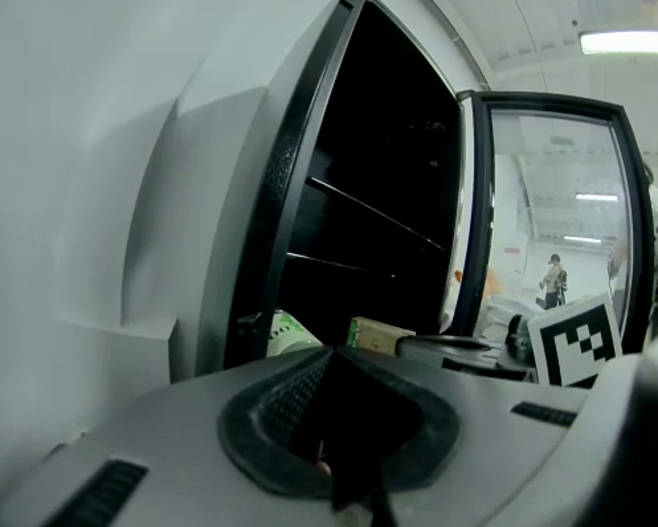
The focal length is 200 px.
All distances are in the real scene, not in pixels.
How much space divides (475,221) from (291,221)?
1.098ft

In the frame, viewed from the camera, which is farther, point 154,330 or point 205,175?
point 205,175

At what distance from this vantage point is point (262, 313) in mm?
150

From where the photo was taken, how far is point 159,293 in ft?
1.235

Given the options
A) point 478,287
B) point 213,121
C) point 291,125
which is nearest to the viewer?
point 291,125

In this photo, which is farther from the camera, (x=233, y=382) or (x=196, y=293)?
(x=196, y=293)

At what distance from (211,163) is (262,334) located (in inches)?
17.30

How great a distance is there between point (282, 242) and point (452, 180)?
390mm

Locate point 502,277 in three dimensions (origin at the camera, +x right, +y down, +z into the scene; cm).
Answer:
(176.0, 16.7, 166.8)

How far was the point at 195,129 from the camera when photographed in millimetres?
358

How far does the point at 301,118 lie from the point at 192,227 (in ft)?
1.268

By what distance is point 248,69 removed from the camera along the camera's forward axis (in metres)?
0.381

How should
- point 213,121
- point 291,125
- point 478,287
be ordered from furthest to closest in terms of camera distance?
1. point 213,121
2. point 478,287
3. point 291,125

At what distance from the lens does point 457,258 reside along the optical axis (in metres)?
0.357

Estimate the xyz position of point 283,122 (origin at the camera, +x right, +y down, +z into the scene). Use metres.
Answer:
(-0.037, -0.114, 0.138)

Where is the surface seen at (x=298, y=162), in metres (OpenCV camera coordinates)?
(-0.025, -0.082, 0.149)

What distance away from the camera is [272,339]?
0.636ft

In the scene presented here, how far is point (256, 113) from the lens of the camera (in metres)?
0.414

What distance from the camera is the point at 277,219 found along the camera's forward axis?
147 millimetres

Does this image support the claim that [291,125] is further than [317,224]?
No

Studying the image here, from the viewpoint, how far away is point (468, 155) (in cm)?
34.2

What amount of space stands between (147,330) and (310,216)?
0.459 m

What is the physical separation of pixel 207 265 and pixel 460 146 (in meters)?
0.630
